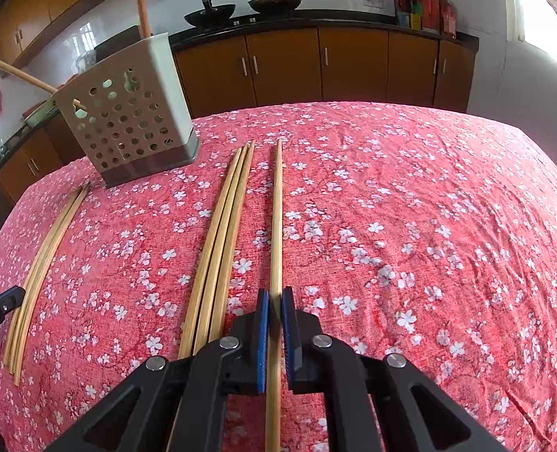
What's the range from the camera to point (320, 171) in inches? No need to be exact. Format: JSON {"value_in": 8}
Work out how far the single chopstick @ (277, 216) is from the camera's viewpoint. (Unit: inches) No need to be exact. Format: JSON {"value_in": 7}
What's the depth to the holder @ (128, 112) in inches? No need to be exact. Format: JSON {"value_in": 7}
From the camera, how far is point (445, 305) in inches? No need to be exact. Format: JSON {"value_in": 4}
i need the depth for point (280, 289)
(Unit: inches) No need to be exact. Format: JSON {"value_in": 5}
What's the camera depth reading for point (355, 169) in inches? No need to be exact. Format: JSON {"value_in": 8}
